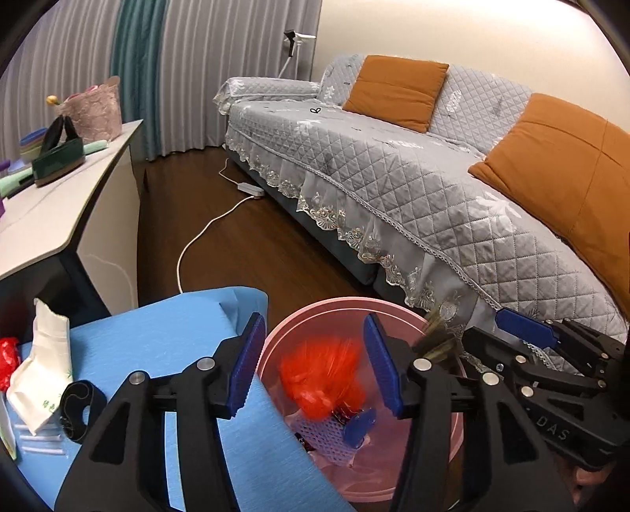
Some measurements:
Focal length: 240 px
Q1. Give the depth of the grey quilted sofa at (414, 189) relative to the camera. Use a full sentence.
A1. The camera sees the grey quilted sofa at (414, 189) at a depth of 42.4 centimeters.

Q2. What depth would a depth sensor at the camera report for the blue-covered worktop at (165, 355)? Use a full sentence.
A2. The image puts the blue-covered worktop at (165, 355) at a depth of 17.8 centimeters.

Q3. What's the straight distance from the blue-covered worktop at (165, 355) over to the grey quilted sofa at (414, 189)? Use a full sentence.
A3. Between the blue-covered worktop at (165, 355) and the grey quilted sofa at (414, 189), the distance is 46.2 centimeters.

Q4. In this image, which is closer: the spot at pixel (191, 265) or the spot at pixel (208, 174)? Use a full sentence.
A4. Weighing the spot at pixel (191, 265) against the spot at pixel (208, 174) for camera distance, the nearer is the spot at pixel (191, 265).

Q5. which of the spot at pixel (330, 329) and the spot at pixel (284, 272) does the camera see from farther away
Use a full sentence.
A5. Comparing the spot at pixel (330, 329) with the spot at pixel (284, 272), the object at greater depth is the spot at pixel (284, 272).

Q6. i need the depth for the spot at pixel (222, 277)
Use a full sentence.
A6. The distance from the camera to the spot at pixel (222, 277) is 68.1 centimeters.

